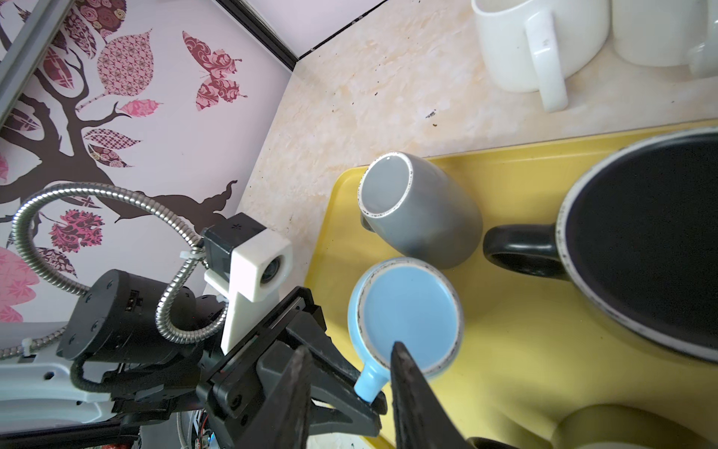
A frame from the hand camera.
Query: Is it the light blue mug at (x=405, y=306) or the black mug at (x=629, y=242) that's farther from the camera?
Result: The light blue mug.
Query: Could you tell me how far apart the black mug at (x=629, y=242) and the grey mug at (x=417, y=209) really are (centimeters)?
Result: 9.9 cm.
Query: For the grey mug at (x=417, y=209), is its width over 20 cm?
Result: No.
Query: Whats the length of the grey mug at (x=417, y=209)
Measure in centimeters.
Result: 11.5 cm.
